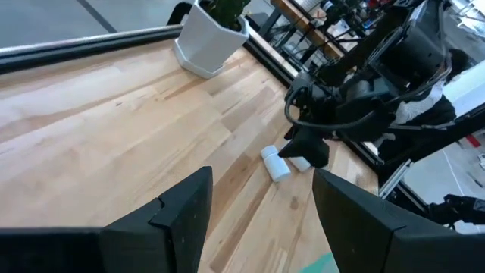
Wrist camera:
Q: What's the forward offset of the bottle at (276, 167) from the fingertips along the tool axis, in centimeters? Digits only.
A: 35.9
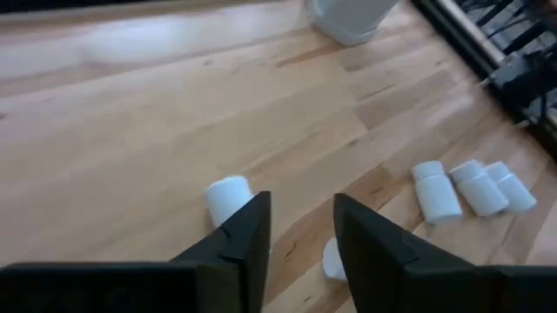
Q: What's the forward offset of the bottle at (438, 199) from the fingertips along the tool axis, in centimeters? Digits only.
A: 20.0
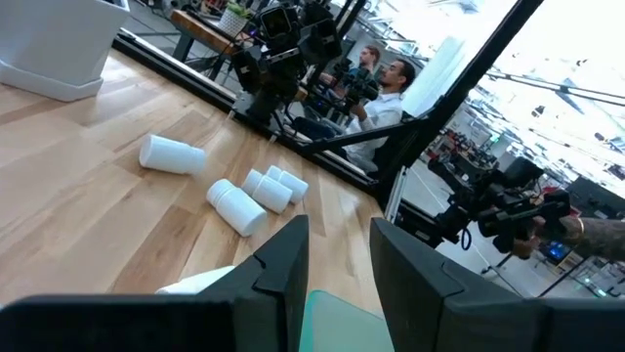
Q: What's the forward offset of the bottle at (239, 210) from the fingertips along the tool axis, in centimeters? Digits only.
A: 24.5
